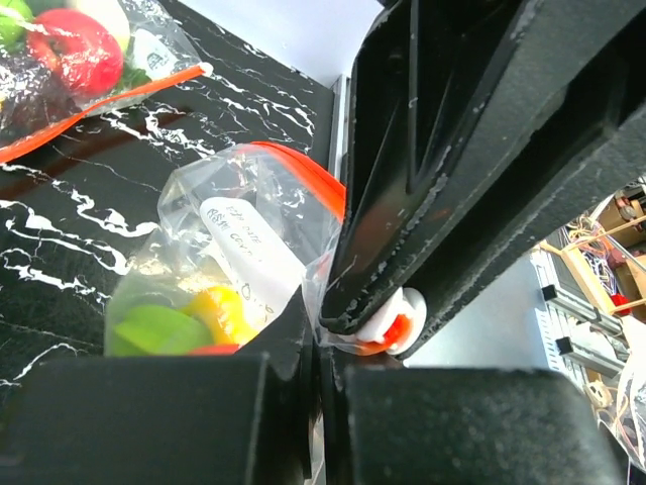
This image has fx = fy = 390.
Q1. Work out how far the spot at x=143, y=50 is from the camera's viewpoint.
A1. approximately 44.5 cm

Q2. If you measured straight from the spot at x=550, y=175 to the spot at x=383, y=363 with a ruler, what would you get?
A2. approximately 5.0 cm

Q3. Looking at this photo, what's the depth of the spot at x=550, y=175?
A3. approximately 7.5 cm

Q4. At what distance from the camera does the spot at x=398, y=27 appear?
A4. approximately 10.1 cm

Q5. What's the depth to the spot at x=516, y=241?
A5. approximately 8.0 cm

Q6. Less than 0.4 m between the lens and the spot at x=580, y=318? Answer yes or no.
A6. no

